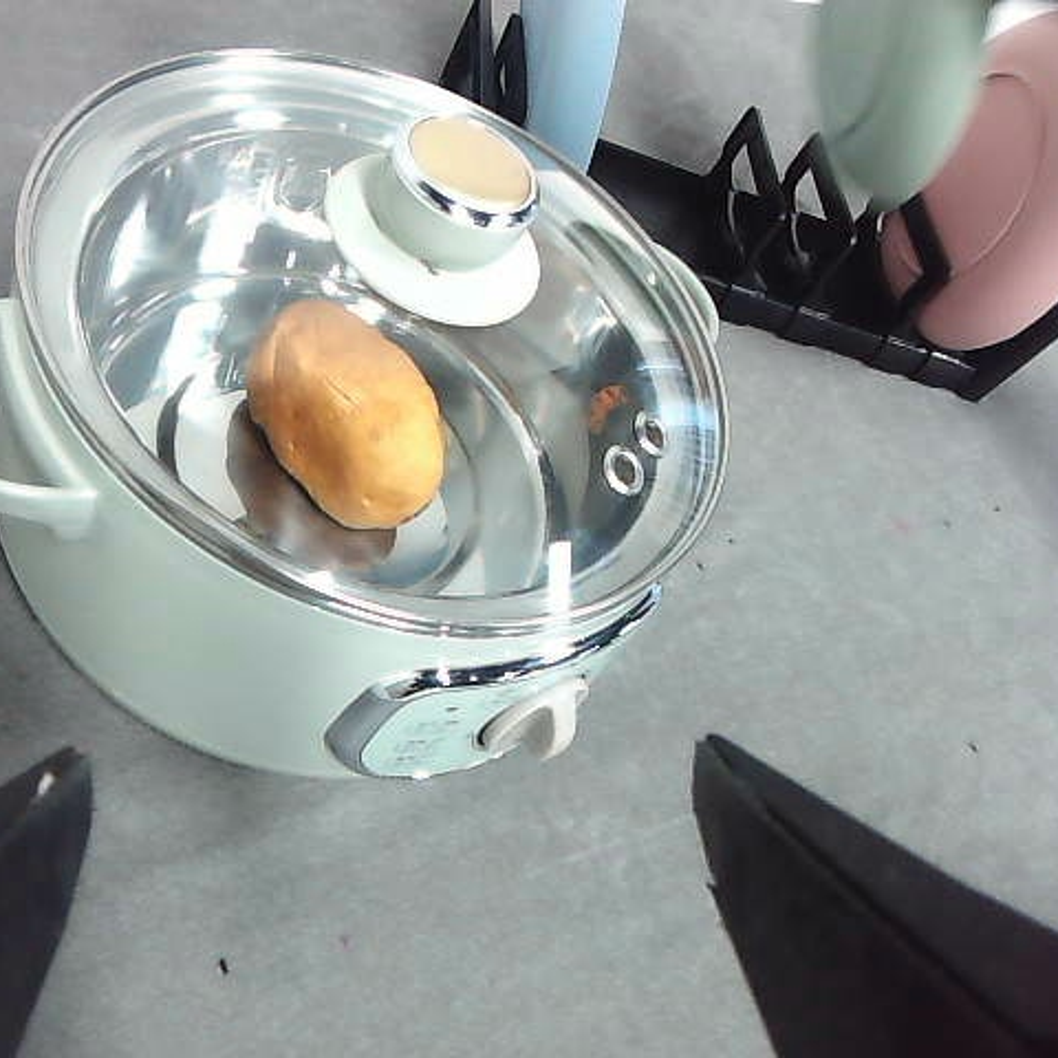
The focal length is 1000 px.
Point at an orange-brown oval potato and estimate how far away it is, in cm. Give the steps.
Location: (342, 406)
Edge pixels: (271, 326), (427, 503)
Span in pixels = √((427 - 271)² + (503 - 326)²) = 236 px
Real span ≈ 8.7 cm
Distance from the camera = focal length × real span / span in pixels = 1000 × 8.7 / 236 = 36.9 cm
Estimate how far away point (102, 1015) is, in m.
0.317
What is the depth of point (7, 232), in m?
0.475
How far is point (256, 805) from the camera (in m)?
0.370
